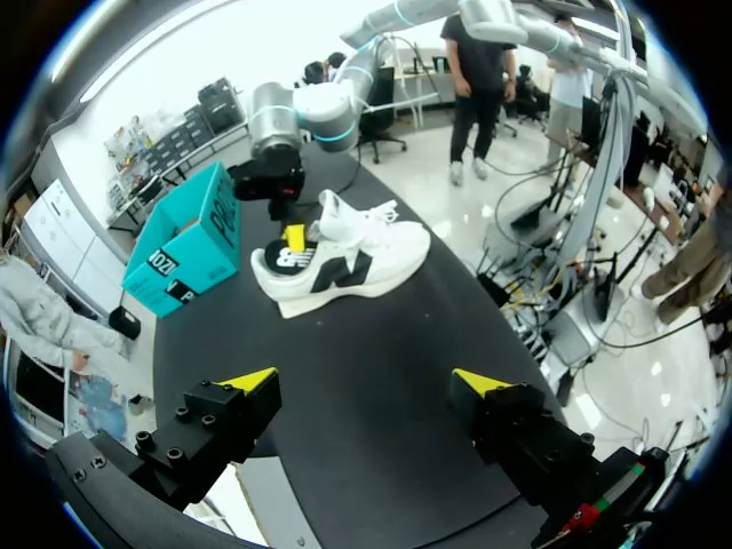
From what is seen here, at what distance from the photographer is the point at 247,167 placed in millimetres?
306

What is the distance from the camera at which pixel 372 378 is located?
0.32 metres

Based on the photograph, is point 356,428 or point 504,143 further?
point 504,143

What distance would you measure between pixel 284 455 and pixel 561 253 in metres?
1.16

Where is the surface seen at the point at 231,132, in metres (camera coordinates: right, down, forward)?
(-1.438, -1.585, 1.922)

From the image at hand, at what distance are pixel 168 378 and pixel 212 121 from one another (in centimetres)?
269.6

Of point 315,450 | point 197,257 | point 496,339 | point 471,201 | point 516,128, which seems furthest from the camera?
point 516,128

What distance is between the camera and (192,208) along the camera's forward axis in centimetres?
66.2

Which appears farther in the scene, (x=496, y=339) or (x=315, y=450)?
(x=496, y=339)

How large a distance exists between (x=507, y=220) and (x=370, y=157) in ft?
5.62

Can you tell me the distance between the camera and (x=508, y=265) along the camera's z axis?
1023 mm

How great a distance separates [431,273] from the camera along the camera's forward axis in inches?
15.85

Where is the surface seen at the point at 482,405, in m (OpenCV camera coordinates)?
(0.043, 0.047, 0.074)

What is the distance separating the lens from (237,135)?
2.35m

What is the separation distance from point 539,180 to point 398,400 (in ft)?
7.94

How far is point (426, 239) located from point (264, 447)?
42.0cm

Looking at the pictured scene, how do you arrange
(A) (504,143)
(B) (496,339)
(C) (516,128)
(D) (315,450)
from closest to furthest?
(D) (315,450) → (B) (496,339) → (A) (504,143) → (C) (516,128)

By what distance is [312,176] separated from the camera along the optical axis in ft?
2.24

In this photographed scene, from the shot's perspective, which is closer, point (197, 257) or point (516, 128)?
point (197, 257)

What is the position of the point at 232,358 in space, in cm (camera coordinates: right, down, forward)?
(-23.8, 13.9, 36.8)

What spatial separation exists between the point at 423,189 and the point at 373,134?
2.905 feet

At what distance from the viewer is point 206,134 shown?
184.9 cm

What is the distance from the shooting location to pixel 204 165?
241.3 cm
